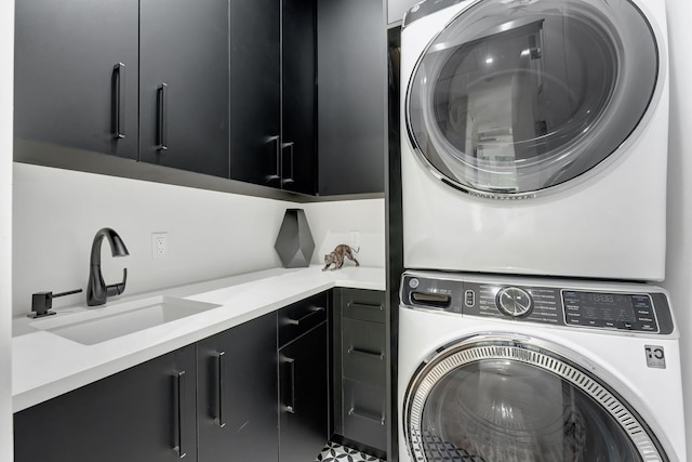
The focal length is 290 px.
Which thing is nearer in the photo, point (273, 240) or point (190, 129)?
point (190, 129)

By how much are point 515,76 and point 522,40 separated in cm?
9

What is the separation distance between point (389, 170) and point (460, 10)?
493 millimetres

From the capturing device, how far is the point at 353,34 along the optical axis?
172 centimetres

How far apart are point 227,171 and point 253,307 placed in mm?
583

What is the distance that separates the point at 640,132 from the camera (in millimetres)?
654

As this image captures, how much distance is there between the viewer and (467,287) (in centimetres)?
81

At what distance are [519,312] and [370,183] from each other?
1104mm

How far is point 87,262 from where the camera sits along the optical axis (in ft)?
3.54

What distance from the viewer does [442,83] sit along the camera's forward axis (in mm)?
858

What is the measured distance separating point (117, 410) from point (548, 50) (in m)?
1.33

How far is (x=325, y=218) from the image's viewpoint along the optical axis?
7.11 ft

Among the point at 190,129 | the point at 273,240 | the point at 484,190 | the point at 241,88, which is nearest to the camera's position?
the point at 484,190

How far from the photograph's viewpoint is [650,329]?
0.62 metres

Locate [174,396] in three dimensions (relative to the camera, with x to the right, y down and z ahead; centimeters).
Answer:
(-45, 44, 77)

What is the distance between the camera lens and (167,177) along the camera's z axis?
121 centimetres

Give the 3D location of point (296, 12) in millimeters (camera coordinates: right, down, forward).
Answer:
(-284, -1262, 1693)

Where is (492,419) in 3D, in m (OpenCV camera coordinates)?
(0.39, 0.50, 0.77)

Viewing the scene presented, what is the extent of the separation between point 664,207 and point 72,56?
1481mm

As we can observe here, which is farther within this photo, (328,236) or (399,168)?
(328,236)

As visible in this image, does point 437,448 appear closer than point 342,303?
Yes

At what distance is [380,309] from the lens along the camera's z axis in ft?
4.60

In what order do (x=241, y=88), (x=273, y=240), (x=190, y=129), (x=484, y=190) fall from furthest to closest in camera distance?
1. (x=273, y=240)
2. (x=241, y=88)
3. (x=190, y=129)
4. (x=484, y=190)
